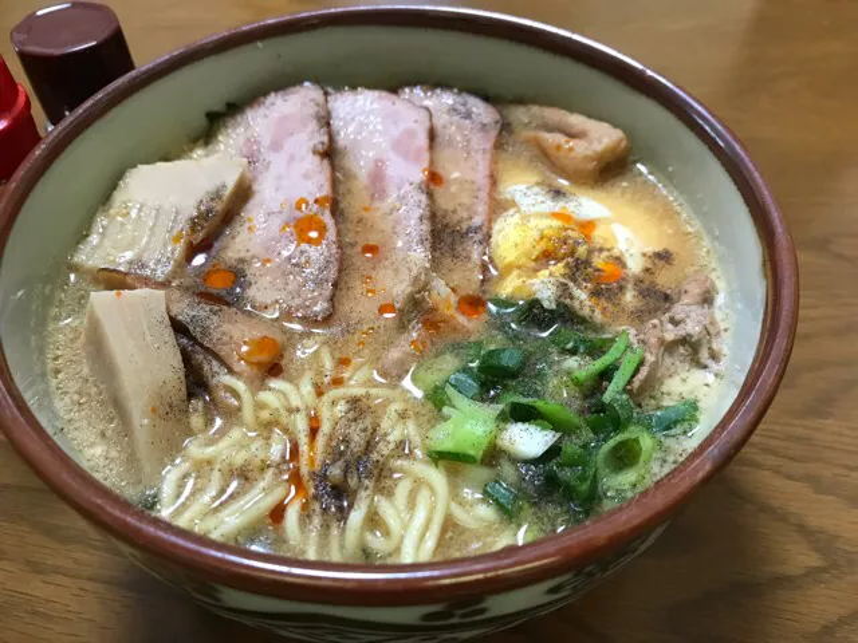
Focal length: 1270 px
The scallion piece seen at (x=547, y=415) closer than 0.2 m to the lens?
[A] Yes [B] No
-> B
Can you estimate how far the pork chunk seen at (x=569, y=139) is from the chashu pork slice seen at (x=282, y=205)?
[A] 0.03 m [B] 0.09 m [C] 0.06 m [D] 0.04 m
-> B
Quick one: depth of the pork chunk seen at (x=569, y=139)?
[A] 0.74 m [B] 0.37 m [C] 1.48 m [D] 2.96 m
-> B
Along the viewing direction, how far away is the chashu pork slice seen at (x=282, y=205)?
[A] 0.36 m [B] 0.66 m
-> A
